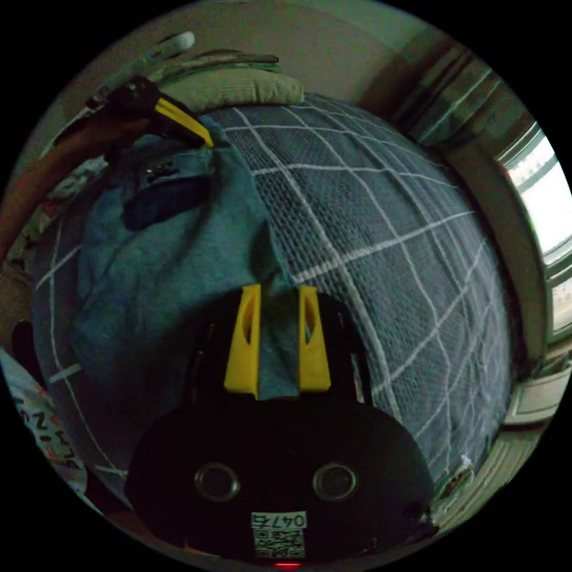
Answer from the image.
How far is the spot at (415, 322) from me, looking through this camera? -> Roughly 241 mm.
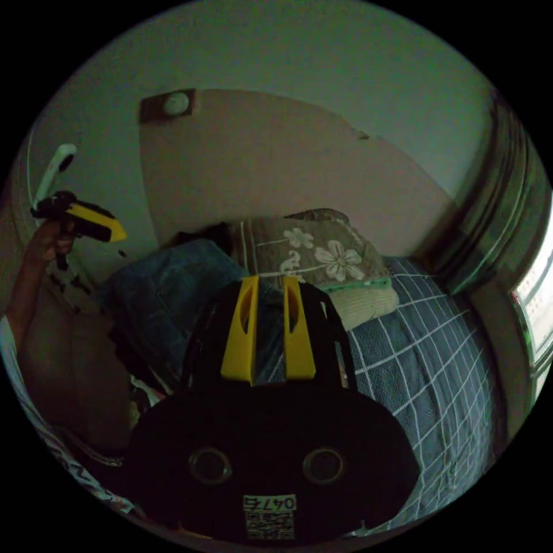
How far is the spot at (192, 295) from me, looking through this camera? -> Roughly 423 mm.
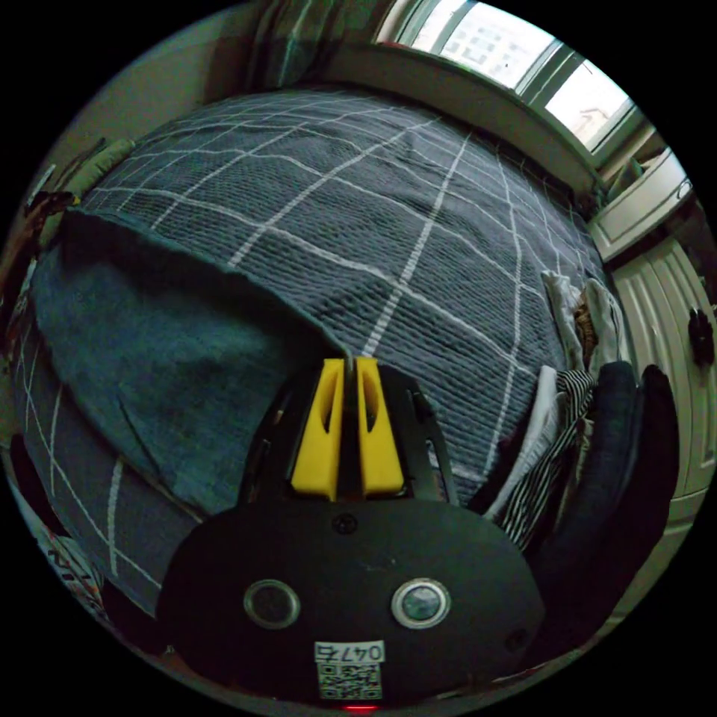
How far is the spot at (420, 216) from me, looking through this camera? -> Roughly 284 mm.
